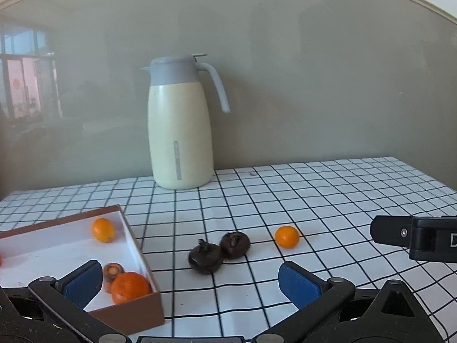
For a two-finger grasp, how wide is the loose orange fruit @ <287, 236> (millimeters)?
33 millimeters
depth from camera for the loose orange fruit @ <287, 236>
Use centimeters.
33.0 centimeters
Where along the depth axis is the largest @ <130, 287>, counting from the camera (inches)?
9.8 inches
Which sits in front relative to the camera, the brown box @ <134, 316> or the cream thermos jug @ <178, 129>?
the brown box
